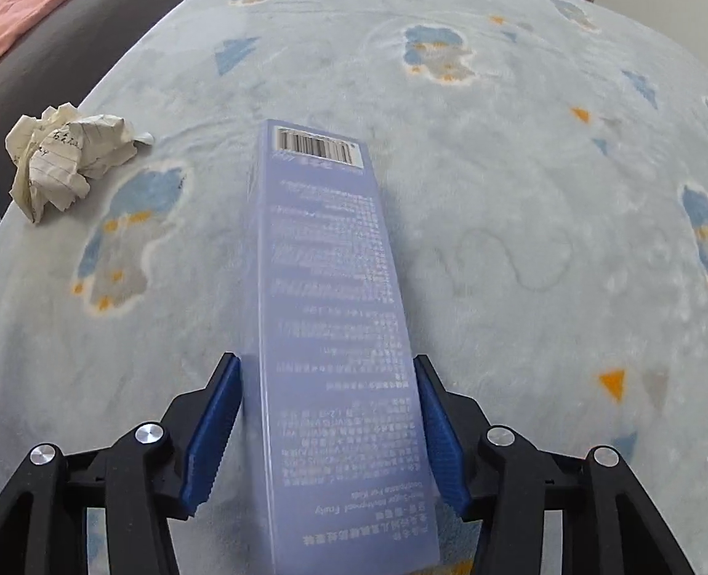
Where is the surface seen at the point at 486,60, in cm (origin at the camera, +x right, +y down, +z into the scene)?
(9.7, -15.9, 22.1)

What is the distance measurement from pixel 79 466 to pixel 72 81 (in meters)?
0.548

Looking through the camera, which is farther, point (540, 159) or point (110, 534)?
point (540, 159)

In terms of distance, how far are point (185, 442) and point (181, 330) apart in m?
0.076

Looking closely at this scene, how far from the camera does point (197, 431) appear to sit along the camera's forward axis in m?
0.077

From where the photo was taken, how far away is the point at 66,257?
0.154 metres

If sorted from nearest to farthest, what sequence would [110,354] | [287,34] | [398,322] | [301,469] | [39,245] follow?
[301,469]
[398,322]
[110,354]
[39,245]
[287,34]

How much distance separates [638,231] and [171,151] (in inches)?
10.27

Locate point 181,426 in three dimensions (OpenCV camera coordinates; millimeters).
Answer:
(-40, 33, 78)

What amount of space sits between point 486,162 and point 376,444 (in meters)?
0.148

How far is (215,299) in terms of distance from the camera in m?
0.146

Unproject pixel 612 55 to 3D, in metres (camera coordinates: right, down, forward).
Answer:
(0.253, -0.214, 0.246)

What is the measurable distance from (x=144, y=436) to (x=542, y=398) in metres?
0.132

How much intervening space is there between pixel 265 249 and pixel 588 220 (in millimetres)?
157

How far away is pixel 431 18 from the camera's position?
0.250 metres

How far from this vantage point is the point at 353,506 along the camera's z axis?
80 millimetres

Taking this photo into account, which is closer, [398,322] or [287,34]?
[398,322]

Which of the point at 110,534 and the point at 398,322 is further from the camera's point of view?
the point at 398,322

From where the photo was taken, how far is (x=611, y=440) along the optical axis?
118 millimetres

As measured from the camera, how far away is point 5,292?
0.144 metres

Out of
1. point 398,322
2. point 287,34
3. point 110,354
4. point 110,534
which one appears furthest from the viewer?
point 287,34

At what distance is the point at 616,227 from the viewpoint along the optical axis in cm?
16.1

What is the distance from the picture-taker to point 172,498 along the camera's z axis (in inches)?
2.36
